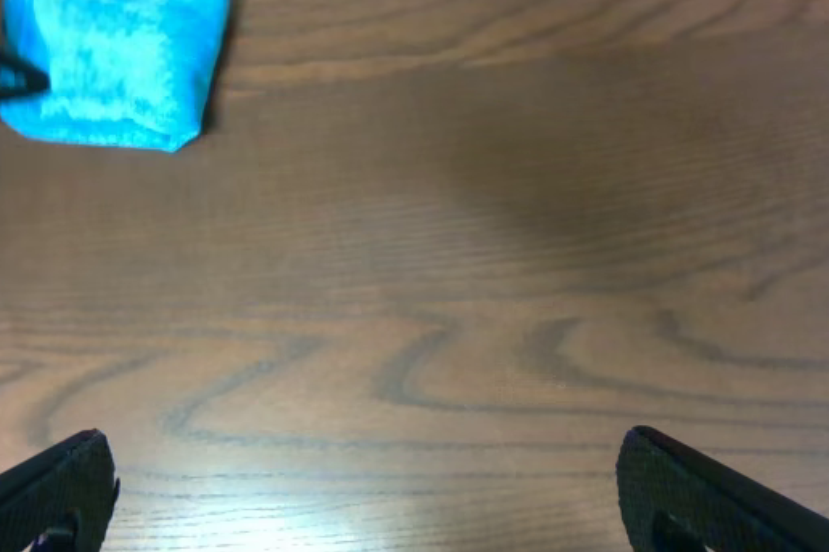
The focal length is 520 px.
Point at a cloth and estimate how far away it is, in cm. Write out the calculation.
Location: (124, 47)
Endpoints: (33, 63), (213, 73)
Apparent size = sqrt((213 - 33)**2 + (73 - 63)**2) = 180 px
True size ~ 12.2 cm
Distance from the camera = focal length * true size / apparent size = 520 * 12.2 / 180 = 35.2 cm
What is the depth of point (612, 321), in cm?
31.4
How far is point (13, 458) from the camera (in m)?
0.34
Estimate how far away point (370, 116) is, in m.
0.36
